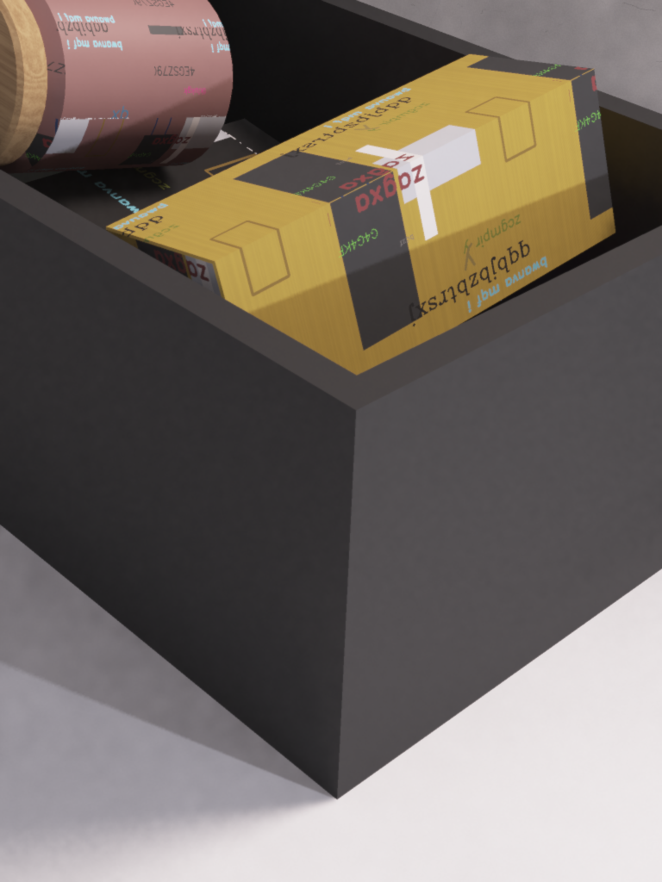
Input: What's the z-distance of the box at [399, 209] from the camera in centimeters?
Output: 56.8
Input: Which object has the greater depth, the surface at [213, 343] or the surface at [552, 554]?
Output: surface at [552, 554]
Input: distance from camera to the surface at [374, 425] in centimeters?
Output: 46.7
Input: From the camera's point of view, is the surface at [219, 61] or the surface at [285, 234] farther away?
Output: surface at [219, 61]
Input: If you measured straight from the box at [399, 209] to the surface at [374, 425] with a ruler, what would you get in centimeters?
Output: 13.1
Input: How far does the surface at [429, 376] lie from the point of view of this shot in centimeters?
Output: 47.6
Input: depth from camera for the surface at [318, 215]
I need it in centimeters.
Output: 54.5
